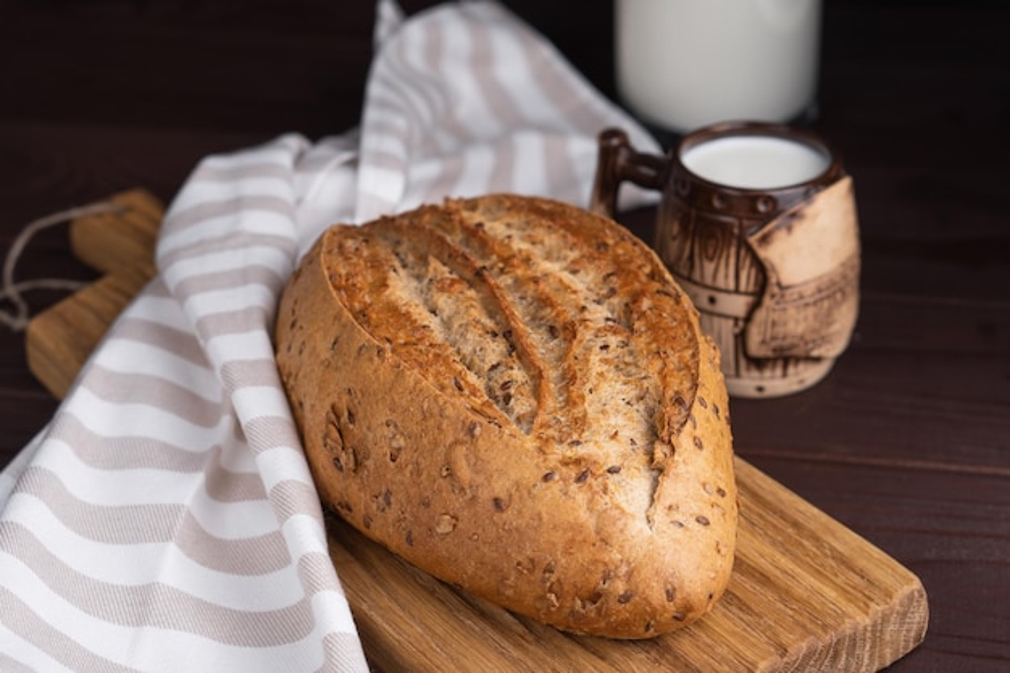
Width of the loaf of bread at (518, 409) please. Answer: Somewhere near 14.8 cm.
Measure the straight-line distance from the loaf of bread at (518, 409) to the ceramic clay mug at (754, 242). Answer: It comes to 15.3 cm.
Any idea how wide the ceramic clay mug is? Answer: Probably around 8.4 cm.
